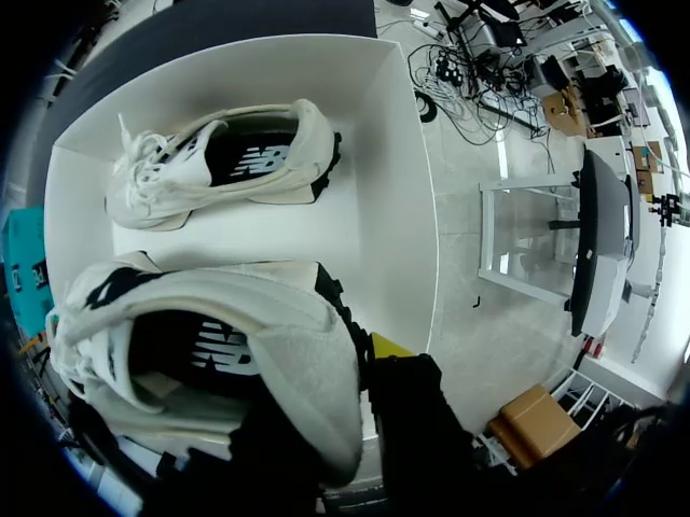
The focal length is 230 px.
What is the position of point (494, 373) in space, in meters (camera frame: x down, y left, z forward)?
(1.031, -1.244, 1.465)

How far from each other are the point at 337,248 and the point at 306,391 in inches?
7.80

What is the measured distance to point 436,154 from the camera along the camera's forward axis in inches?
41.93

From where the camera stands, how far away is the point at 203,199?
0.482ft

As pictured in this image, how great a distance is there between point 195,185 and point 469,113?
4.885 ft

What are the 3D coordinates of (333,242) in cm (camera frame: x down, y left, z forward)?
(-1.2, 1.8, 25.4)

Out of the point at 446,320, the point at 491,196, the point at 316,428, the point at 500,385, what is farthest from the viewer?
the point at 500,385

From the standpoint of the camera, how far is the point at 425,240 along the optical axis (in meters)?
0.132

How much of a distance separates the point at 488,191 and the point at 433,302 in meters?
1.270

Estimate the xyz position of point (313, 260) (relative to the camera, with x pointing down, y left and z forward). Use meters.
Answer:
(0.007, 0.041, 0.252)

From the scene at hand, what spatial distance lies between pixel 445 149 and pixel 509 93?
2.565ft

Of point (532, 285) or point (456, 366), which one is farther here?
point (456, 366)

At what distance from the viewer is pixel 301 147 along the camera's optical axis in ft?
0.434

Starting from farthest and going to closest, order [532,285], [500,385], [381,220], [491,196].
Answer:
[500,385] > [491,196] > [532,285] > [381,220]

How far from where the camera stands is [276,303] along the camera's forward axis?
0.273 feet

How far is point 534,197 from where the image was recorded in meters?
1.087

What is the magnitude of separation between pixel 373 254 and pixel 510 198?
4.256 ft

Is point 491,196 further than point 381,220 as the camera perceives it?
Yes

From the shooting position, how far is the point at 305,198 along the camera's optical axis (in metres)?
0.237

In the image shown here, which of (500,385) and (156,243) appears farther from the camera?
(500,385)

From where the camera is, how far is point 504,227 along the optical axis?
1.104 meters

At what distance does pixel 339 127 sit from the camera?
23.4cm

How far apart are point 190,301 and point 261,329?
33 millimetres
